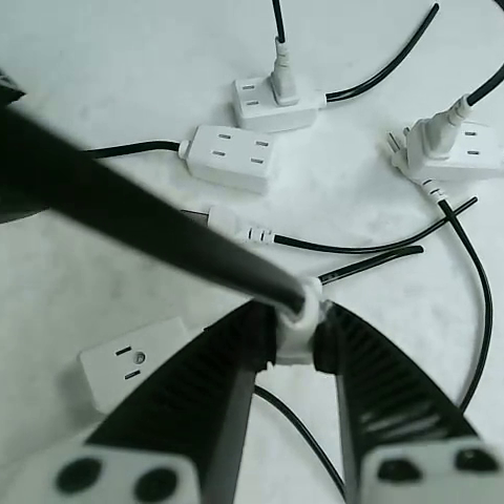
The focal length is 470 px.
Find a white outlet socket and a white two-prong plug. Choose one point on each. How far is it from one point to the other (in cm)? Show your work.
White outlet socket: at (117, 364), depth ≈ 21.3 cm
White two-prong plug: at (446, 147), depth ≈ 25.2 cm
Difference across the image ≈ 19.1 cm
Depth difference = 25.2 − 21.3 = 3.9 cm
Distance = √(difference across the image² + depth difference²) = √(19.1² + 3.9²) = 19.5 cm
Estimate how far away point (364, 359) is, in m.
0.109
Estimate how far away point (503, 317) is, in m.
0.262
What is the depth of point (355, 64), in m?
0.323
